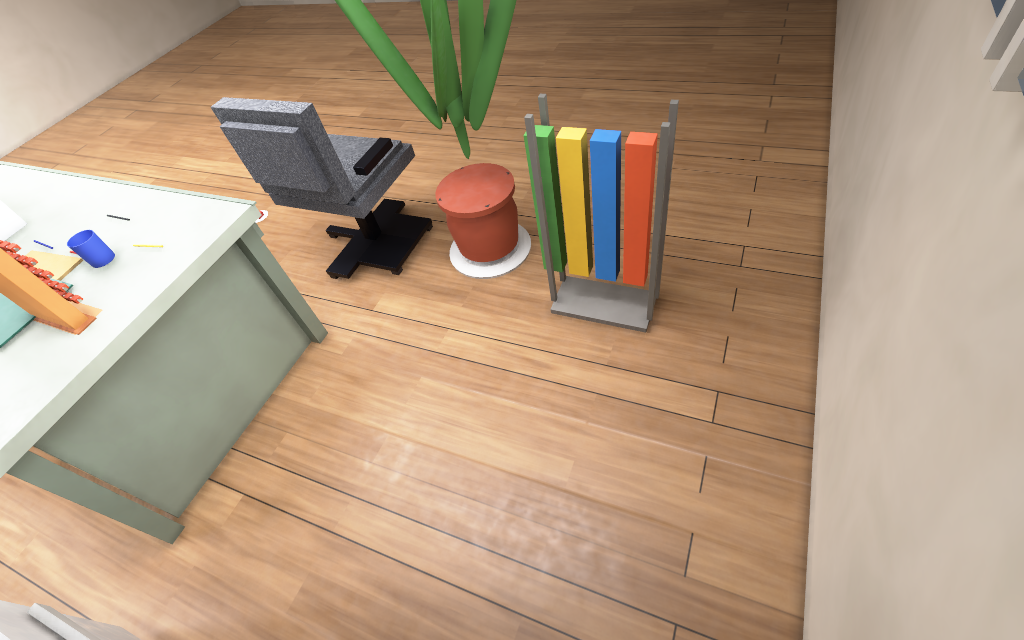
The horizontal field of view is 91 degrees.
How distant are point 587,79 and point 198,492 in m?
3.461

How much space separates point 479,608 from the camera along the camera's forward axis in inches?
64.19

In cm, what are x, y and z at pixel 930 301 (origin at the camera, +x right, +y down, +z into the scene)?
(90.2, -4.0, 109.3)

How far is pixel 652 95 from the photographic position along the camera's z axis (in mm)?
3413

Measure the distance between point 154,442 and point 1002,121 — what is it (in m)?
2.526

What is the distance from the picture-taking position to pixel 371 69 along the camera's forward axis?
4394mm

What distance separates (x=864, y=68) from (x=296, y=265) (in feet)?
9.837

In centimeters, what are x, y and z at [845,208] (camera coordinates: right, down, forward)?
(137.0, -45.8, 208.3)

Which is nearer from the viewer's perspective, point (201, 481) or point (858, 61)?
point (201, 481)

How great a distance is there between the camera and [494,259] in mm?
2547

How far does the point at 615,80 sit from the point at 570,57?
0.551m

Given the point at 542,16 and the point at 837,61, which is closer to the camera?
the point at 837,61

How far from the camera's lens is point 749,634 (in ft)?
4.847

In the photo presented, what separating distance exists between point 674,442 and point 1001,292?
3.849 ft

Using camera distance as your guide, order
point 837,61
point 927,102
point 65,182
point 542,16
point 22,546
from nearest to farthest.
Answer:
1. point 927,102
2. point 22,546
3. point 65,182
4. point 837,61
5. point 542,16

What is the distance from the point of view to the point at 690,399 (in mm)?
1974

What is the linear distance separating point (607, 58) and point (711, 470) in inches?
127.79

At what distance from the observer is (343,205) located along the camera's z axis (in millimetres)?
2303

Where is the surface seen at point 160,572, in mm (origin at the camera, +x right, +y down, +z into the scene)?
(-1296, 931, 1870)

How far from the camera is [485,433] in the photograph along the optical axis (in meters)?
2.020

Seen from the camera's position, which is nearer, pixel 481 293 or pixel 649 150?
pixel 649 150

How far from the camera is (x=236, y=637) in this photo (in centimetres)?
169.0

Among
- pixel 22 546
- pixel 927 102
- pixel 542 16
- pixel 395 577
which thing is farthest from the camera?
pixel 542 16
